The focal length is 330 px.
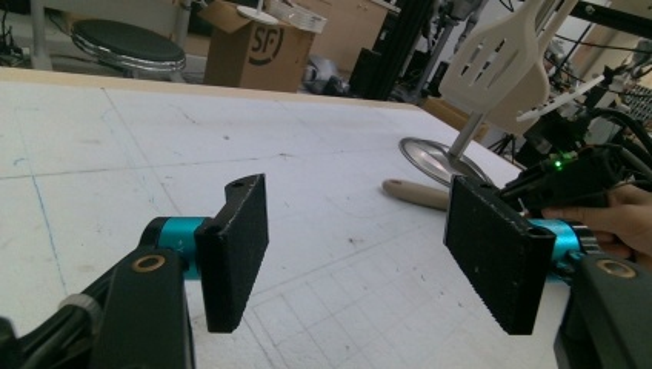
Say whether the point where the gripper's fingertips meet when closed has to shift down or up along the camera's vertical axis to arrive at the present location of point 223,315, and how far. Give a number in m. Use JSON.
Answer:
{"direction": "down", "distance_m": 0.022}

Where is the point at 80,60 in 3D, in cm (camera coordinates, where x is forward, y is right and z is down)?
(167.9, -124.5, -62.9)

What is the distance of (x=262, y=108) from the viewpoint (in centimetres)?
40.7

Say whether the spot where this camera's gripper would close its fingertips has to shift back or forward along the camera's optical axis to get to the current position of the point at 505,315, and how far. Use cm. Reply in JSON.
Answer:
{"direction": "back", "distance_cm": 3.9}

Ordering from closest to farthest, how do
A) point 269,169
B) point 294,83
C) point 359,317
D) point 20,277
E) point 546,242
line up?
point 546,242 → point 20,277 → point 359,317 → point 269,169 → point 294,83

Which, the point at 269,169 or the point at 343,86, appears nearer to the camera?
the point at 269,169

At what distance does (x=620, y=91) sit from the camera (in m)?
2.761

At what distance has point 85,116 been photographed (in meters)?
0.263

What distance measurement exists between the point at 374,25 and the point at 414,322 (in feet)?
11.451

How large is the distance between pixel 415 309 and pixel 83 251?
19.4cm

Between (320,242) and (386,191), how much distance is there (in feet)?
0.402

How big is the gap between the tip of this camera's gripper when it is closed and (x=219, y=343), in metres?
0.098

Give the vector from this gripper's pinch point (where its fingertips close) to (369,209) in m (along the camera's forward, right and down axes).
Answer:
(0.188, 0.030, 0.015)

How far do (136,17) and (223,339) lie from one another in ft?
6.222

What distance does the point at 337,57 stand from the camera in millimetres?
3187

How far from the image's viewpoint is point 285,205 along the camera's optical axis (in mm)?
261

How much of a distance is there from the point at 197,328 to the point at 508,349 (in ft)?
0.638

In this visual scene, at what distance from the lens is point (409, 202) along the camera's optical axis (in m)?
0.341

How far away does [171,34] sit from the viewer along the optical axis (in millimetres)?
1732

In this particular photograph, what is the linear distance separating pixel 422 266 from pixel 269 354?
0.471 ft

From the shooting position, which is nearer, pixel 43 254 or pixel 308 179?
pixel 43 254

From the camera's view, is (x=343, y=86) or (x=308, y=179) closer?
(x=308, y=179)

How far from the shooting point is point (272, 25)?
1.668m

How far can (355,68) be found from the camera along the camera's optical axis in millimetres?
2965

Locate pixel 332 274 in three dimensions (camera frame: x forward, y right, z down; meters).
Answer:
(0.217, 0.004, 0.058)

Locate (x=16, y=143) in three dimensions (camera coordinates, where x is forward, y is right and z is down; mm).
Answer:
(211, -198, -26)

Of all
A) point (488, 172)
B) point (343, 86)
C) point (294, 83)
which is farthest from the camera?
point (343, 86)
